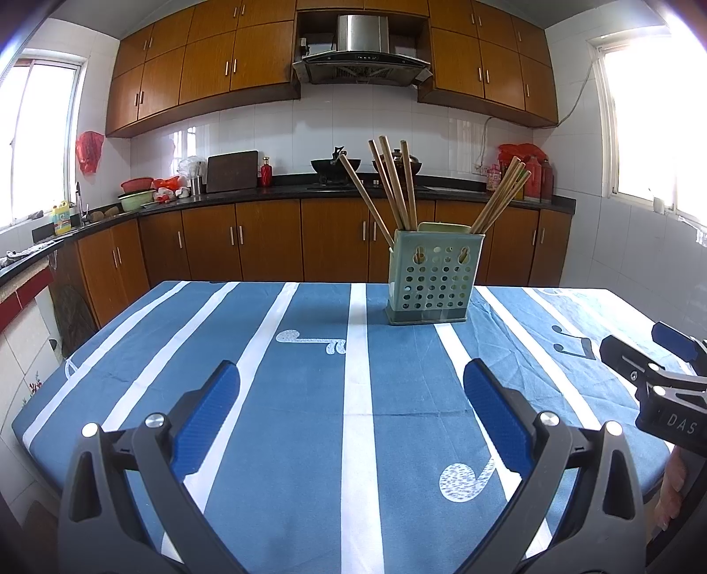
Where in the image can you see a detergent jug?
(62, 219)

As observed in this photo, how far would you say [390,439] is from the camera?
0.208 metres

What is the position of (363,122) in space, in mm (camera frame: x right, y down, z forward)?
(80, -1193, 1688)

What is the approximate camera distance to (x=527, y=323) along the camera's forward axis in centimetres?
38.5

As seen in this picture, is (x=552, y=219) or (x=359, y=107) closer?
(x=552, y=219)

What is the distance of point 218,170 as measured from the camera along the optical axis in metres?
1.685

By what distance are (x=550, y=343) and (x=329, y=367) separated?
32.9 centimetres

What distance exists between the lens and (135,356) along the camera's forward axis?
0.278 m

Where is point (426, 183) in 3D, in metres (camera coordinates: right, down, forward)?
(0.552, -0.788, 1.874)

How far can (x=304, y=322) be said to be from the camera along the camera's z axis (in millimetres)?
395

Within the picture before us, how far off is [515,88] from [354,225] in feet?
5.186

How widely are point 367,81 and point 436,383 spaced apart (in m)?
1.989

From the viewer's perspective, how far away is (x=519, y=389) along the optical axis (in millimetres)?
251

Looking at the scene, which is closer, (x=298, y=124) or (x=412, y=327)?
(x=412, y=327)

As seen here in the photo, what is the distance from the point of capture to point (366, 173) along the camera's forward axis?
5.577ft

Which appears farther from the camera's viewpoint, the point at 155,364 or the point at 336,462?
the point at 155,364

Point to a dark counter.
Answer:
[283, 183]

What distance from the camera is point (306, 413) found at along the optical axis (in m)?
0.237

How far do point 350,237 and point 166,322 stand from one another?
3.872 ft
